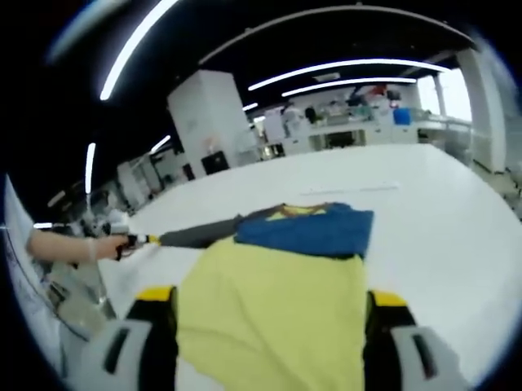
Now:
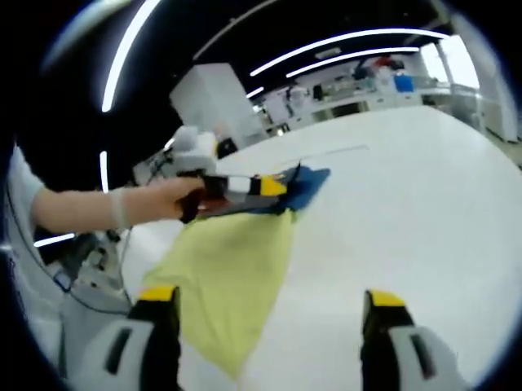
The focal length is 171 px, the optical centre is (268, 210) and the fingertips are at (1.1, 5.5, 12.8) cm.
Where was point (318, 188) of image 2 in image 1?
[370, 230]
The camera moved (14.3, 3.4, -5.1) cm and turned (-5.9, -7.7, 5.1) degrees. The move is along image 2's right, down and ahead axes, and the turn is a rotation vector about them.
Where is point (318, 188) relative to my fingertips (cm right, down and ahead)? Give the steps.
Same point in image 1: (370, 230)
Lens distortion: too large to triangulate
Estimated depth ≈ 31.1 cm
Right of the camera ≈ 9.3 cm
Down from the camera ≈ -4.1 cm
From the fingertips = (right, down, depth) - fingertips = (9.3, -4.1, 31.1) - (1.1, 5.5, 12.8) = (8.2, -9.6, 18.3) cm
Between the fingers? no
